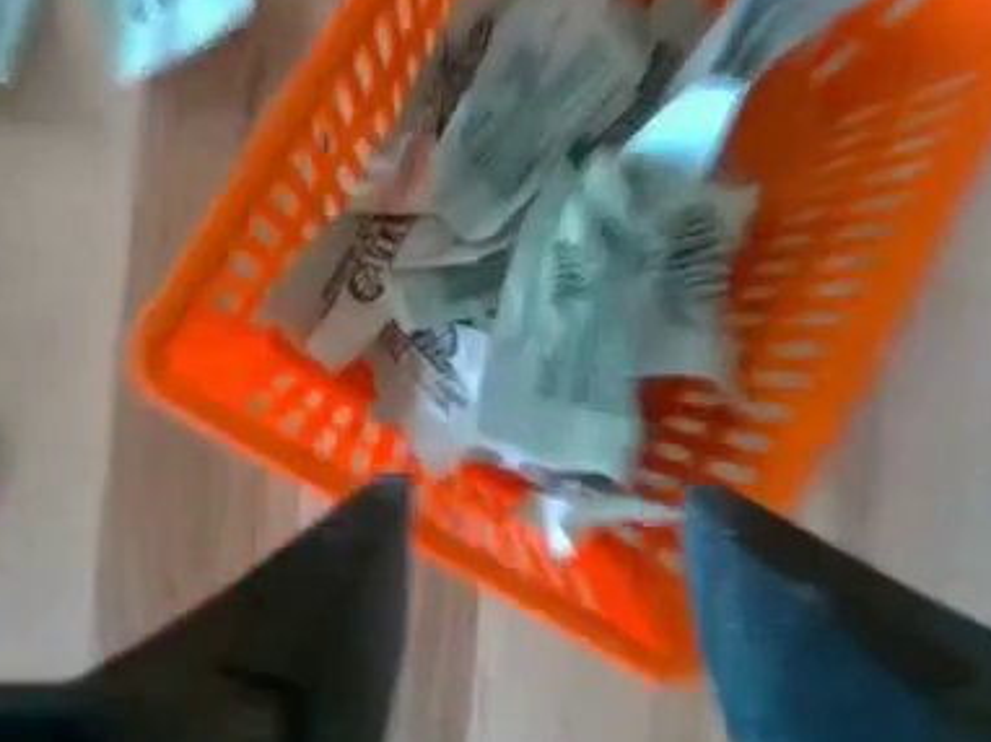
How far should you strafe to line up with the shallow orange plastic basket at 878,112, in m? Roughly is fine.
Right 0.08 meters.
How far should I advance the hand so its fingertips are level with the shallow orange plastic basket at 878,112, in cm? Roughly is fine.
10 centimeters.
